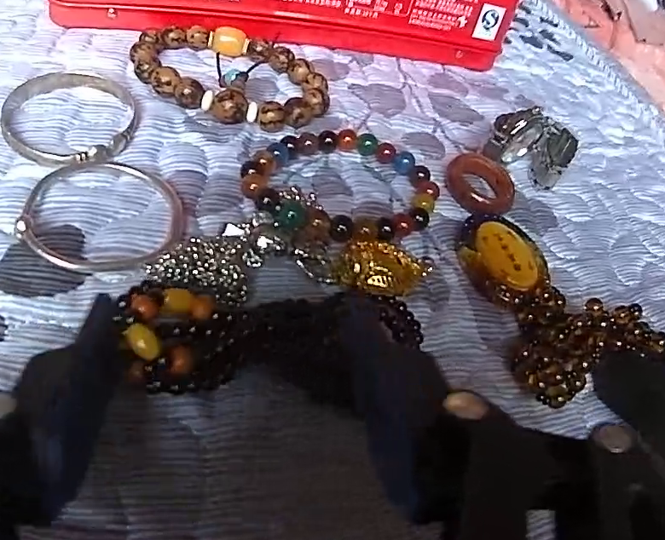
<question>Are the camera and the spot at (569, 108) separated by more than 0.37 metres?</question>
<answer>no</answer>
